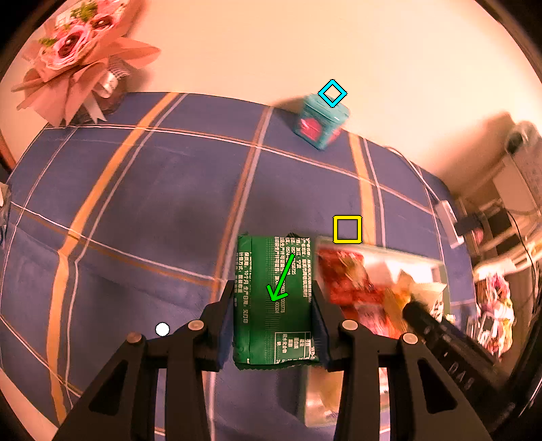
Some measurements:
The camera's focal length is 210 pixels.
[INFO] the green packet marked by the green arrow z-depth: 0.10 metres
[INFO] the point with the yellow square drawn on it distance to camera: 0.30 metres
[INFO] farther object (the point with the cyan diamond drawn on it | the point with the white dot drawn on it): the point with the cyan diamond drawn on it
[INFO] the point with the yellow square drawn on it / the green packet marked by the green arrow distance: 0.23 metres
